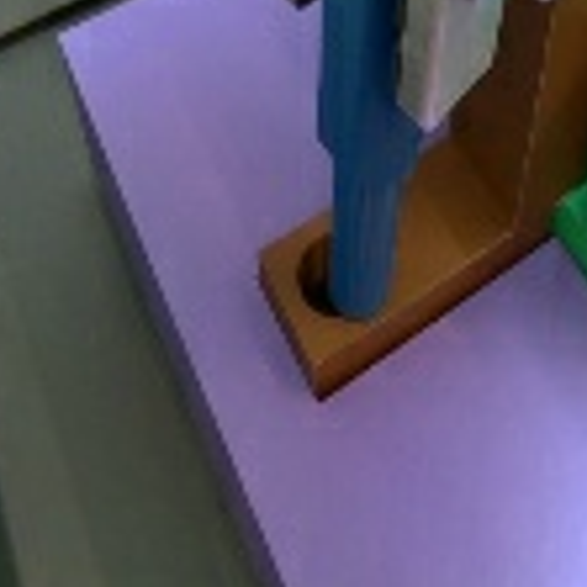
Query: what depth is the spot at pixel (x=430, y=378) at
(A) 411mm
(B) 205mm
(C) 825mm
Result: (B) 205mm
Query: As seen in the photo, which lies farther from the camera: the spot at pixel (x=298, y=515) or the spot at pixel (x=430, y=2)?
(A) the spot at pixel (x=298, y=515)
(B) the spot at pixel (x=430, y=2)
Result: (A) the spot at pixel (x=298, y=515)
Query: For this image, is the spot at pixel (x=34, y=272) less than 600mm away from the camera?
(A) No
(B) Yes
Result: (B) Yes
